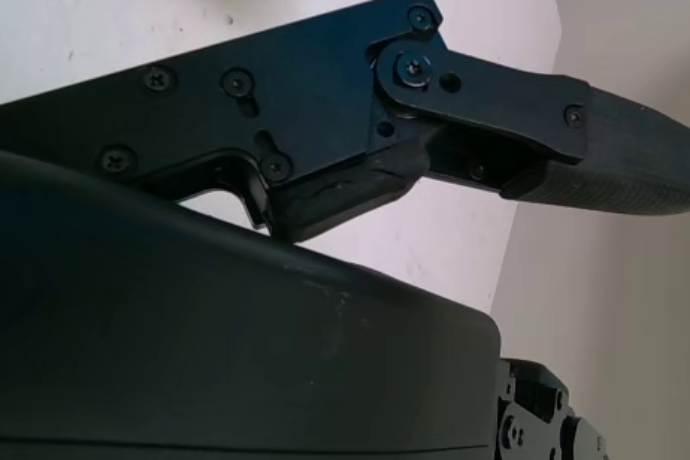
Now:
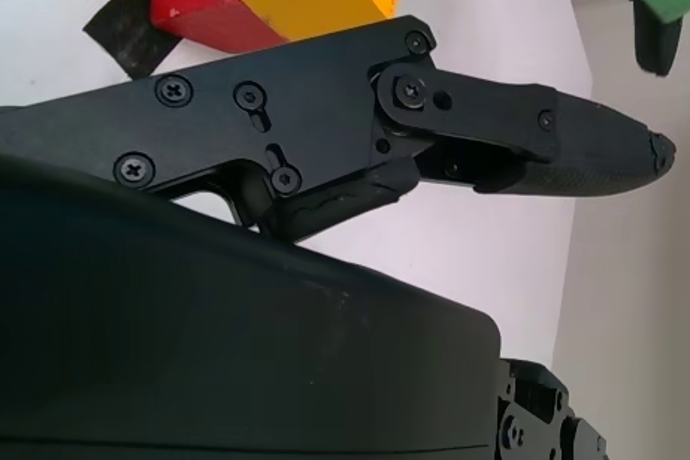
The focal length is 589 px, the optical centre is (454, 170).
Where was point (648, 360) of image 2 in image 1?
[587, 304]
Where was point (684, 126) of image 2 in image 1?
[648, 85]
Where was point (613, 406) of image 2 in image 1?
[549, 344]
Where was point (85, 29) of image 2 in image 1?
out of view
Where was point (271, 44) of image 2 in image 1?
out of view
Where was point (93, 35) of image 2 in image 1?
out of view
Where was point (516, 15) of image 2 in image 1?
out of view
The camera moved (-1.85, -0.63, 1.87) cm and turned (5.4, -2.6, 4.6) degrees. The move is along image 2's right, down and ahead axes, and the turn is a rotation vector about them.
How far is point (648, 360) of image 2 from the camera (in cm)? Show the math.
Same point in image 1: (587, 304)
Lens distortion: small
Without the rotation = (587, 304) rotated by (-5.4, 2.6, -4.6) degrees = (632, 353)
Shift in x = 632 - 648 = -16 px
Pixels from centre = 632 - 454 = 178 px
Depth = (focal length * move right - pixels from centre * move ahead) / shift = (589 * (-1.85) - 178 * 1.87) / (-16) = (-1089.65 - 332.86) / (-16) = -1422.51 / (-16) = 88.9 cm
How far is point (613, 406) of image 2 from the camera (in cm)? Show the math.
Same point in image 1: (549, 344)
Lens distortion: small
Without the rotation = (549, 344) rotated by (-5.4, 2.6, -4.6) degrees = (597, 398)
Shift in x = 597 - 613 = -16 px
Pixels from centre = 597 - 454 = 143 px
Depth = (focal length * move right - pixels from centre * move ahead) / shift = (589 * (-1.85) - 143 * 1.87) / (-16) = (-1089.65 - 267.41) / (-16) = -1357.06 / (-16) = 84.8 cm
